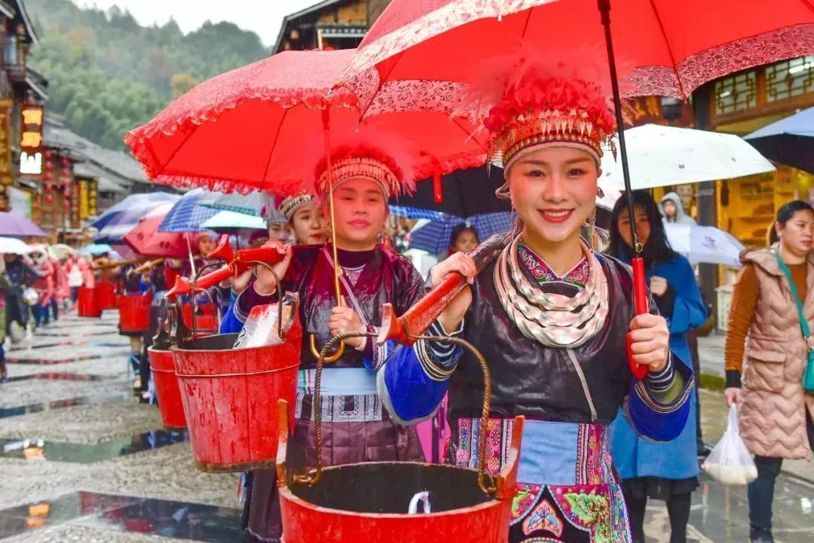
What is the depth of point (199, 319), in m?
6.973
